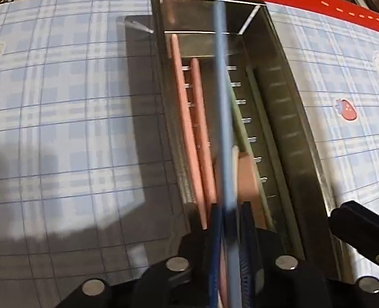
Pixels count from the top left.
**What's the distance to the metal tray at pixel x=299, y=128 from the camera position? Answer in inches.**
6.9 inches

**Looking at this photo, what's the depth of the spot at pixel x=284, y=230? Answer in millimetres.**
187 millimetres

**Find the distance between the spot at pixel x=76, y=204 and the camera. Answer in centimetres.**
16.2 centimetres

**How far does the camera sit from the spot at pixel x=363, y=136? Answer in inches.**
9.3 inches

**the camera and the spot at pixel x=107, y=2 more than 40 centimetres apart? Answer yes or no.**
no

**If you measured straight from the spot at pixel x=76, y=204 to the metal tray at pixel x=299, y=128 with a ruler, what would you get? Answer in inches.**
6.2 inches

